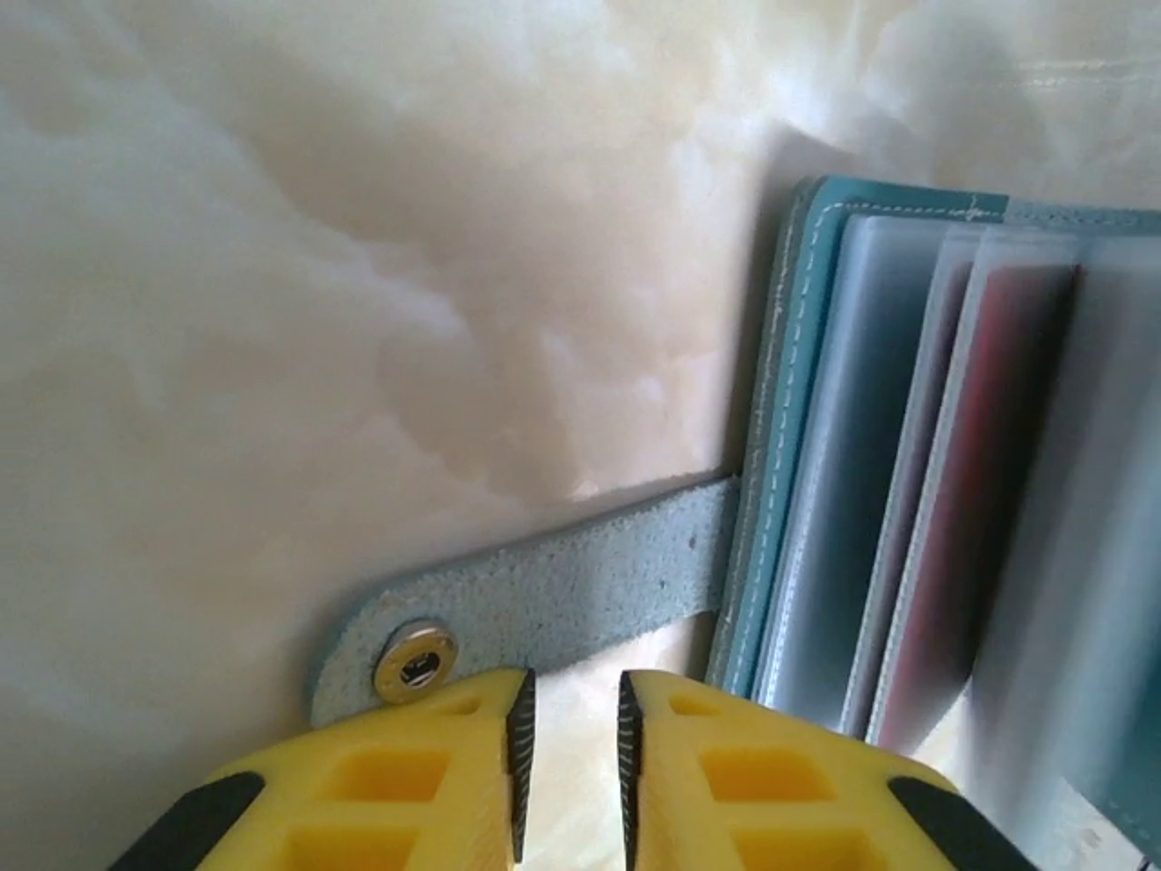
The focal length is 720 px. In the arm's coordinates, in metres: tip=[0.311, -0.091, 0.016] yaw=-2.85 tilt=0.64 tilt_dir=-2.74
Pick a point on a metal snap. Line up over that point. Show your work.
Metal snap: at (416, 657)
Spot straight below the gripper: (555, 684)
Offset right in the picture ≈ -0.021 m
Offset up in the picture ≈ 0.015 m
Picture right, in the arm's axes = (cos(yaw), sin(yaw)) = (cos(-2.85), sin(-2.85)) = (-0.958, -0.287)
Picture up, in the arm's axes = (-sin(yaw), cos(yaw)) = (0.287, -0.958)
Move = offset right * picture right + offset up * picture up = -0.021 * (-0.958, -0.287) + 0.015 * (0.287, -0.958) = (0.024, -0.008) m
New position = tip + move = (0.311, -0.091) + (0.024, -0.008) = (0.335, -0.099) m
Distance to move = sqrt(0.024^2 + (-0.008)^2) = 0.025 m
Lined up to begin with (within 0.02 m)? 0.025 >= 0.02, so no
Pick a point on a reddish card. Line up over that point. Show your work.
Reddish card: at (998, 472)
Spot straight below the gripper: (555, 684)
Offset right in the picture ≈ 0.071 m
Offset up in the picture ≈ 0.020 m
Picture right, in the arm's axes = (cos(yaw), sin(yaw)) = (cos(-2.85), sin(-2.85)) = (-0.958, -0.287)
Picture up, in the arm's axes = (-sin(yaw), cos(yaw)) = (0.287, -0.958)
Move = offset right * picture right + offset up * picture up = 0.071 * (-0.958, -0.287) + 0.020 * (0.287, -0.958) = (-0.062, -0.040) m
New position = tip + move = (0.311, -0.091) + (-0.062, -0.040) = (0.249, -0.131) m
Distance to move = sqrt((-0.062)^2 + (-0.040)^2) = 0.074 m
Lined up to begin with (within 0.02 m)? 0.074 >= 0.02, so no
